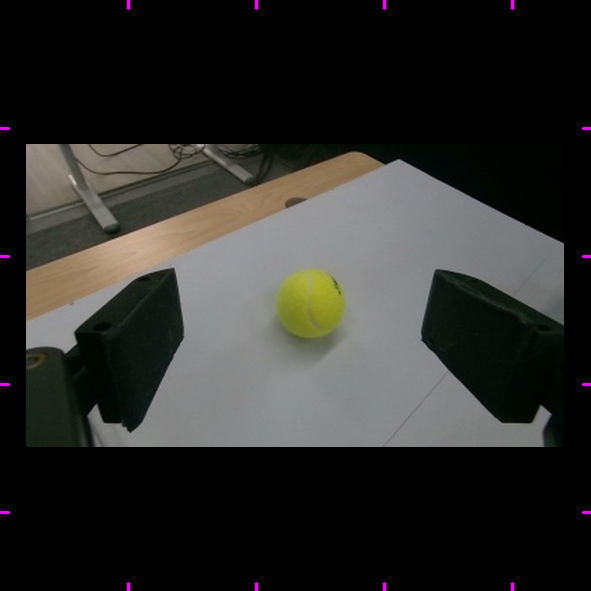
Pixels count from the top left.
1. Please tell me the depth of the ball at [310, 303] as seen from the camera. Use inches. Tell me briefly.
Estimated at 11 inches.
